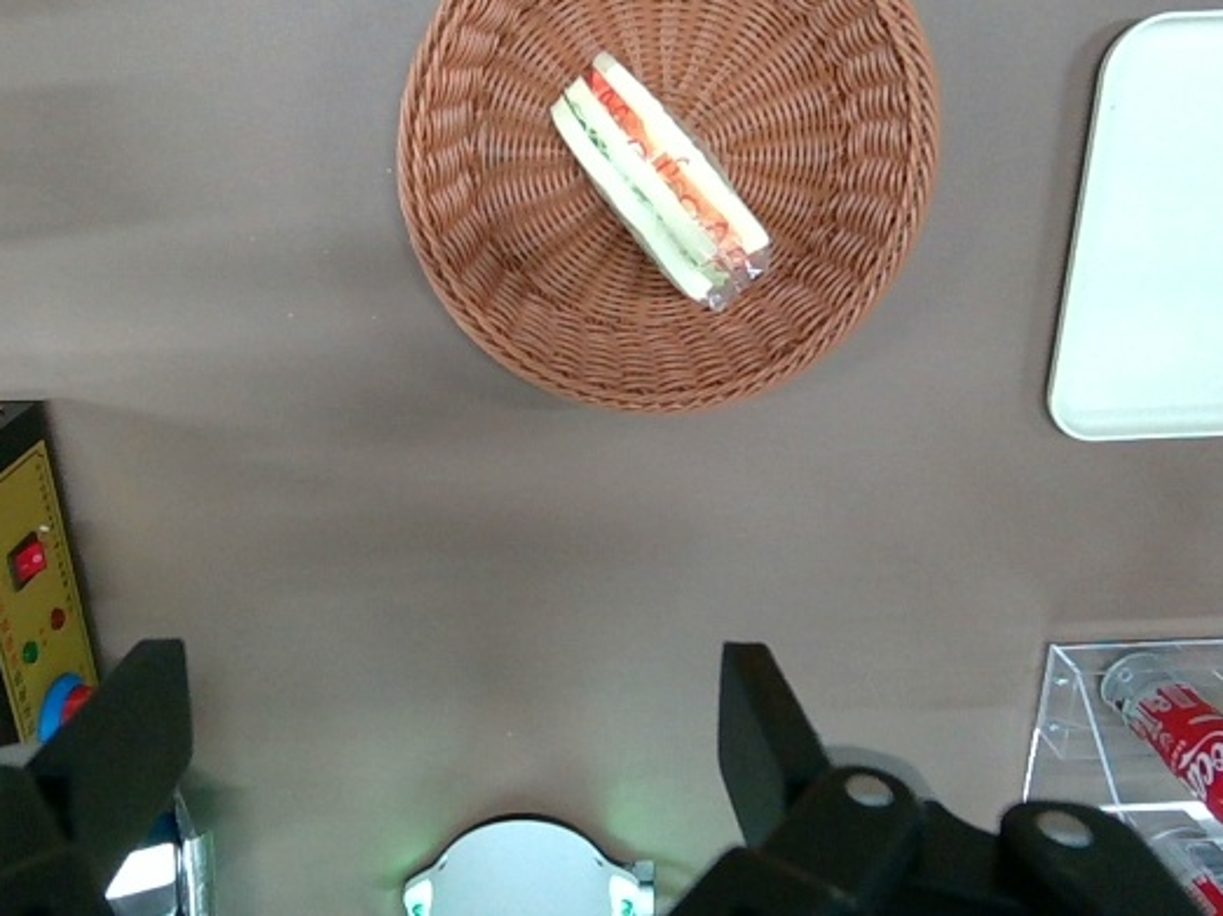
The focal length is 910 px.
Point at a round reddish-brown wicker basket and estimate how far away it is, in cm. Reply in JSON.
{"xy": [476, 240], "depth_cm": 54.0}
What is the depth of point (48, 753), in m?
0.11
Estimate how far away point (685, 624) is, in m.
0.66
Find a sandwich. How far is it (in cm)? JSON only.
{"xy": [659, 179], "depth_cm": 46.3}
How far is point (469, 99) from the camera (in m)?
0.52
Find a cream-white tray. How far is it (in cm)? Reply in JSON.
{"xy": [1179, 240], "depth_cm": 56.3}
